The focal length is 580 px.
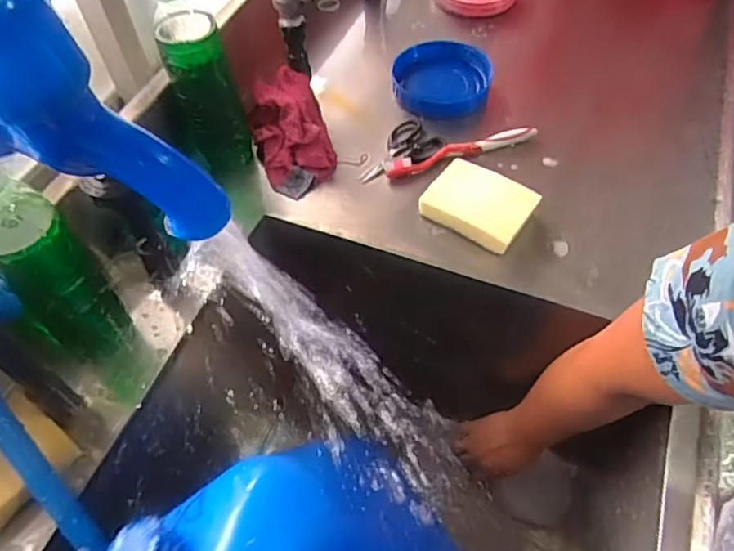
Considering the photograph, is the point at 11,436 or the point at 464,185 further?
the point at 464,185

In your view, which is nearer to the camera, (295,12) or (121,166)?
(121,166)

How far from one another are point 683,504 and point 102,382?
499mm

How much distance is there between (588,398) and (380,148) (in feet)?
1.17

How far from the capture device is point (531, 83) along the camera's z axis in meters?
0.73

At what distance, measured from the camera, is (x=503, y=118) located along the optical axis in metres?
0.68

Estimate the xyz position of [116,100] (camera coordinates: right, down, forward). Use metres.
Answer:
(-0.304, -0.213, 0.705)

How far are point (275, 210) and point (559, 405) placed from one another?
13.63 inches

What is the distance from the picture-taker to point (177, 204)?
0.592 feet

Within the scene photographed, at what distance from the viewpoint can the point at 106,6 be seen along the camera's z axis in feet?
2.03

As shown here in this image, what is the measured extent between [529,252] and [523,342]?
0.498ft

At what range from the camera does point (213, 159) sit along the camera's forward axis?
0.65 m

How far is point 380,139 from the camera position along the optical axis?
68.8cm

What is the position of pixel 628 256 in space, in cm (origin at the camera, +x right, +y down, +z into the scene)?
(26.0, -1.9, 57.5)

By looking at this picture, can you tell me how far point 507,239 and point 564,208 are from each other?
0.305 ft

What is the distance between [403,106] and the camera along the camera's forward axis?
2.314ft

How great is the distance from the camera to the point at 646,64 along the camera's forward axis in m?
0.76

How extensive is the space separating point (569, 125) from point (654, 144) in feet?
0.32

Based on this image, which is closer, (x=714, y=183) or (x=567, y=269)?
(x=567, y=269)

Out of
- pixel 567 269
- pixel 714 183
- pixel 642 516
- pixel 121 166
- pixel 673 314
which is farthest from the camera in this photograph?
pixel 714 183

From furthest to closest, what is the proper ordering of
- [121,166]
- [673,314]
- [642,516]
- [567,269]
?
1. [567,269]
2. [642,516]
3. [673,314]
4. [121,166]

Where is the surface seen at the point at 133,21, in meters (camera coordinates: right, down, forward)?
(-0.258, -0.281, 0.642)

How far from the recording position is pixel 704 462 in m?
0.45
